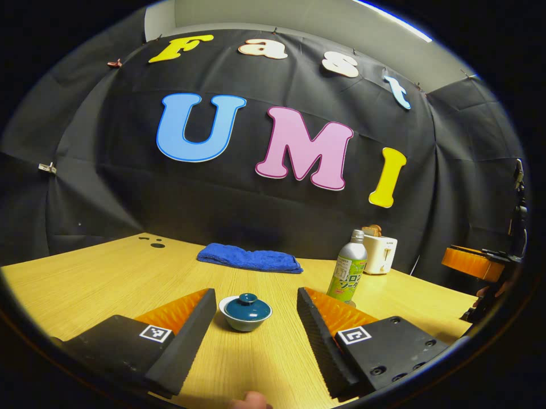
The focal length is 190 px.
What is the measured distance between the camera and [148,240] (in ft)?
2.025

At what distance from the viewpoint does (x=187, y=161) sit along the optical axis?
641 millimetres

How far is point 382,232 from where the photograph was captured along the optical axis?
80.5 centimetres

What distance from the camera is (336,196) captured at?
77.1 centimetres

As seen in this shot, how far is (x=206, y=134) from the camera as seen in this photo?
2.105ft

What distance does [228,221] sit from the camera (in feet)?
2.384

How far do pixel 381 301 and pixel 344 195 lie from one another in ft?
1.750

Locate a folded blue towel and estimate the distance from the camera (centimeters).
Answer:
[249,258], 62.3 centimeters

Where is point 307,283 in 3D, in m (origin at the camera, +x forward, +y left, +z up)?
(0.500, -0.107, -0.266)

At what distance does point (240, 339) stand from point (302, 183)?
25.93 inches

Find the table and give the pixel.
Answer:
(94, 284)

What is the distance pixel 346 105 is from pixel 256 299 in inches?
37.10

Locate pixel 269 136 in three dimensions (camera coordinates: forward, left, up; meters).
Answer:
(0.706, 0.010, 0.314)

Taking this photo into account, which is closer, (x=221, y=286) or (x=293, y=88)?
(x=221, y=286)

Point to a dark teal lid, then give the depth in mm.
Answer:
[248,307], 223 mm

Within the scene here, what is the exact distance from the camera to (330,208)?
77.4 cm

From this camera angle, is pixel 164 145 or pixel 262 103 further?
pixel 262 103

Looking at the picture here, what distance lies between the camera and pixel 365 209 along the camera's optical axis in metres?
0.792

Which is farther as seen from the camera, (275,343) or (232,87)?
(232,87)

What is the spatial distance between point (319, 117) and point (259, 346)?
889mm

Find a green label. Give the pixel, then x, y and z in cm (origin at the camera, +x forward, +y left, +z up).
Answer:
(348, 271), at (32.7, -15.4, -15.3)
